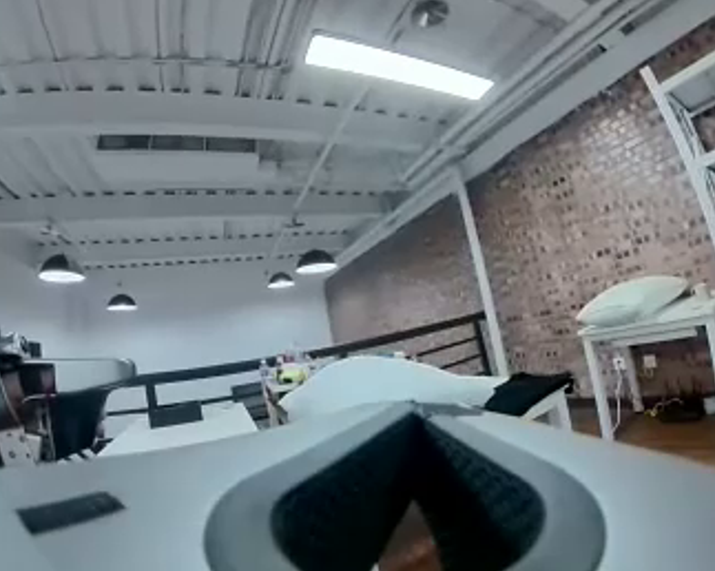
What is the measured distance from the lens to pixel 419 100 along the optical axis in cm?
283.1

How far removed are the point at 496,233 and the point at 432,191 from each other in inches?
46.13

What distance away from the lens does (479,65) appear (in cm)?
235.6

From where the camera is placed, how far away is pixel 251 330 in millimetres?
6562

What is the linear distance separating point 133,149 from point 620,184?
389.7 centimetres

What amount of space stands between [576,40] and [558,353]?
2.552 m

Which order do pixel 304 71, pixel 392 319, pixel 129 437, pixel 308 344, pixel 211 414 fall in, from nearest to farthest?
pixel 129 437, pixel 211 414, pixel 304 71, pixel 392 319, pixel 308 344

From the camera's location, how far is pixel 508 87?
6.820 feet

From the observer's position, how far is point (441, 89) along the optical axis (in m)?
1.816

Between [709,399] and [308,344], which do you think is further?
[308,344]

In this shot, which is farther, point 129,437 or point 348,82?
point 348,82

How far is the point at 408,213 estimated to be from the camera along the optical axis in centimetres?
455.9

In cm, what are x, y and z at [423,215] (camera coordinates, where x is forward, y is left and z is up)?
(424.3, -86.5, 91.3)

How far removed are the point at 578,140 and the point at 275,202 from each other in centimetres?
373.8

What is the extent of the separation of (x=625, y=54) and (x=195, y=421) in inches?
140.97

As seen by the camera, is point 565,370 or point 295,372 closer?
point 295,372

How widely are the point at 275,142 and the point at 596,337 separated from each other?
3279 millimetres

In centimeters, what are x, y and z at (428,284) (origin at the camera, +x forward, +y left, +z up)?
(436.3, -93.3, 0.4)

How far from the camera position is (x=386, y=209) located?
16.715 feet

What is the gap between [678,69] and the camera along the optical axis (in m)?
1.273

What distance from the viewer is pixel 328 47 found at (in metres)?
1.408

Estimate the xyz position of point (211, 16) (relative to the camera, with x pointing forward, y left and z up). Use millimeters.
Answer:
(1662, 1001, 1640)

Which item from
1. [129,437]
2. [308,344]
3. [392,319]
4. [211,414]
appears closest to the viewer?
[129,437]
